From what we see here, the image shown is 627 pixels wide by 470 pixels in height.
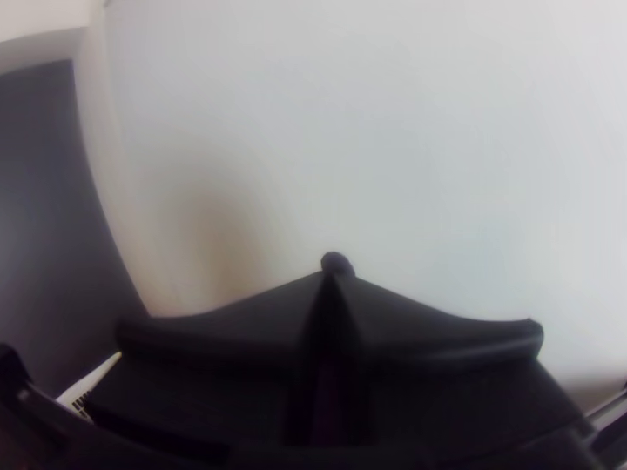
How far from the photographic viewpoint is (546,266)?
1.133 ft

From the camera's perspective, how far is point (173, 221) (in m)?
0.821

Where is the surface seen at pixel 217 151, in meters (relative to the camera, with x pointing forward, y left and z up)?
(0.598, 0.207, 0.173)

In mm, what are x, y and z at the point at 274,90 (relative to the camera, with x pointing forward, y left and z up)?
(463, 69, 242)

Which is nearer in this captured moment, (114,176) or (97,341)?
(114,176)

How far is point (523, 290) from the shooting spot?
1.241 ft

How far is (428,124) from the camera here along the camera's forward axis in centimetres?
36.0

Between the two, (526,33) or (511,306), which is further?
(511,306)

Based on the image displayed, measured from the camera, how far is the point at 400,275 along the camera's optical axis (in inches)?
19.10

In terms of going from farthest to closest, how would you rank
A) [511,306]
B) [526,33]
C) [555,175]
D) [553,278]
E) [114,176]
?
[114,176], [511,306], [553,278], [555,175], [526,33]

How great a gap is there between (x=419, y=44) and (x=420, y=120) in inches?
4.17

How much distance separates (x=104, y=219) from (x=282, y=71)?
1.387 meters

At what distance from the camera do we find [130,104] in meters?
0.746

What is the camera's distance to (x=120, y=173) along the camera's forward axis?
37.40 inches

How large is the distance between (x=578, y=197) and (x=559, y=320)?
0.219m

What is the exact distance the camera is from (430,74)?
0.327 metres

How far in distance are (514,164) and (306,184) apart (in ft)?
1.097

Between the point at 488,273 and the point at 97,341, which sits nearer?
the point at 488,273

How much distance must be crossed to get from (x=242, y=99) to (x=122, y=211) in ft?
2.960

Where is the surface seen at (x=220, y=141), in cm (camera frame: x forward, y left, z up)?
(58.0, 19.5, 19.0)

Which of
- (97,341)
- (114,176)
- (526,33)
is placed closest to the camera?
(526,33)

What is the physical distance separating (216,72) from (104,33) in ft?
2.530

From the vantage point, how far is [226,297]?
821 millimetres
